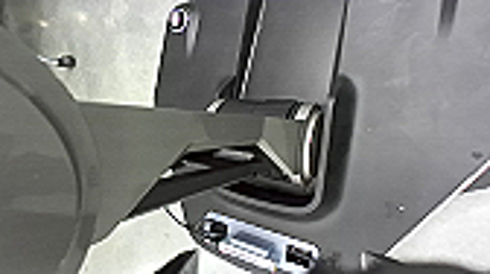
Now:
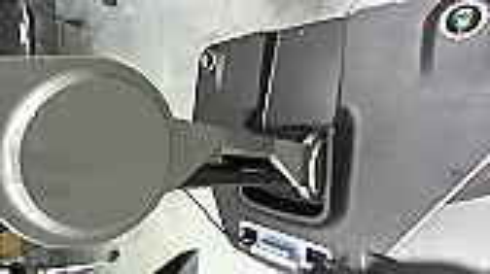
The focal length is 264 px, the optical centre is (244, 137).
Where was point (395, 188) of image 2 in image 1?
[401, 172]
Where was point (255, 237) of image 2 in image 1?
[225, 232]
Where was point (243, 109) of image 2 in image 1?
[219, 77]
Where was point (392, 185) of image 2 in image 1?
[398, 169]
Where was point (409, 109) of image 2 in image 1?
[423, 79]
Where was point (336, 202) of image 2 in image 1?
[330, 190]
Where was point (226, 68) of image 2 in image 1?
[200, 29]
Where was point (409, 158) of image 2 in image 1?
[421, 138]
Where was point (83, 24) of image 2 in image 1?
out of view
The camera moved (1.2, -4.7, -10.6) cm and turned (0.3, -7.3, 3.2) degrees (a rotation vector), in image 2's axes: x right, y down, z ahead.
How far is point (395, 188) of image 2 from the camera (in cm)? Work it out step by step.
Match in image 1: (401, 172)
Lens distortion: small
Without the rotation = (401, 172) rotated by (-0.3, 7.3, -3.2) degrees = (453, 166)
Parallax in x = 453 - 395 = 58 px
Pixels from centre = 453 - 244 = 209 px
Depth = (focal length · move right - pixels from centre · move ahead) / parallax = (264 · 1.2 - 209 · (-10.6)) / 58 = (316.8 - (-2215.4)) / 58 = 2532.2 / 58 = 43.7 cm
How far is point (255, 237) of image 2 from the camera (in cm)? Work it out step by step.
Match in image 1: (225, 232)
Lens distortion: small
Without the rotation = (225, 232) rotated by (-0.3, 7.3, -3.2) degrees = (264, 234)
Parallax in x = 264 - 255 = 9 px, too small to triangulate
Estimated depth ≈ 60.8 cm
